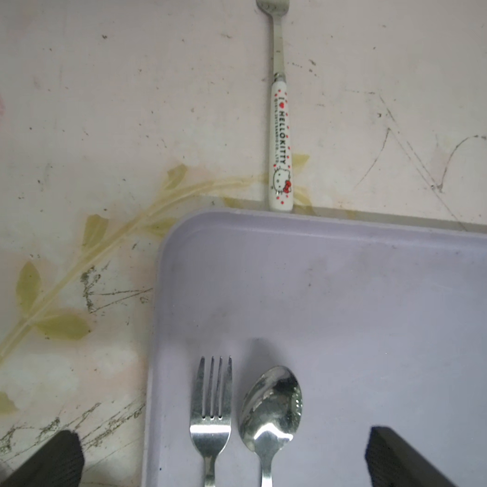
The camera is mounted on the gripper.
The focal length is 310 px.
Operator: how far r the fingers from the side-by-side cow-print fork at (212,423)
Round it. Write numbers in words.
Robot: three inches
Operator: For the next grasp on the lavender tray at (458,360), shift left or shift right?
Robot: right
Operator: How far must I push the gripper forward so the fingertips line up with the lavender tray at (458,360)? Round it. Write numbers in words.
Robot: four inches
